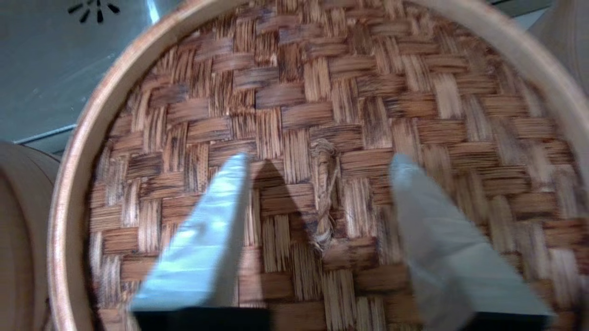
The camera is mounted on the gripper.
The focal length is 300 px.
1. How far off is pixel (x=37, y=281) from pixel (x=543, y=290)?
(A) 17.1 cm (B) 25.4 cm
B
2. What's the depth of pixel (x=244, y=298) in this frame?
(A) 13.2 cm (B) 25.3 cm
A
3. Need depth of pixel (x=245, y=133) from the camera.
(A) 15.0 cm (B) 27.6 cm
A
